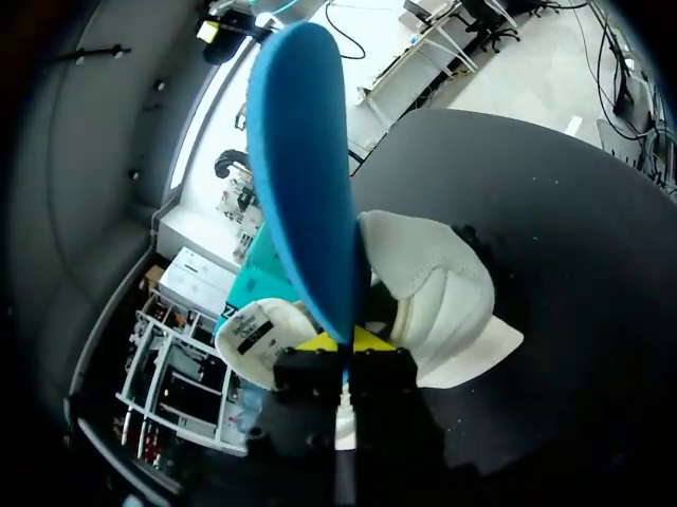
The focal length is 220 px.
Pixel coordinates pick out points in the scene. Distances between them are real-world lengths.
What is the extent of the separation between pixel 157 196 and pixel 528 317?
4499mm

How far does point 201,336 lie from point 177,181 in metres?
2.550

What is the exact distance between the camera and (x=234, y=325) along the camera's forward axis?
132 mm

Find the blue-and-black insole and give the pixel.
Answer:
(307, 181)

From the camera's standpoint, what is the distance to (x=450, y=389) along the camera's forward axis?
0.132 meters

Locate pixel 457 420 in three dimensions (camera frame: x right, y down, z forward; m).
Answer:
(0.083, 0.125, 0.109)

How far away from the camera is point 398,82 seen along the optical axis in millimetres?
2265

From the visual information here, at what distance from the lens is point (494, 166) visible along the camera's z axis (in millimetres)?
193

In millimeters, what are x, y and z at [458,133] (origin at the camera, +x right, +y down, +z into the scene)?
(179, -180, 279)

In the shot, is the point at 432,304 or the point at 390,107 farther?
the point at 390,107

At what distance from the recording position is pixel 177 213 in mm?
3289

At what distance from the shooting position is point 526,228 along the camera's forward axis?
5.40 inches

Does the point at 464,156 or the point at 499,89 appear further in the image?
the point at 499,89

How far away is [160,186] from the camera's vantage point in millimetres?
2749

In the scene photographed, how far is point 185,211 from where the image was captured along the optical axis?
3442 mm

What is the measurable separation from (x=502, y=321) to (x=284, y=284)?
1.042 ft

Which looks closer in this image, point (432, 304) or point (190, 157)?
point (432, 304)

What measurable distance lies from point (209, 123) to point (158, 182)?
4.474 ft
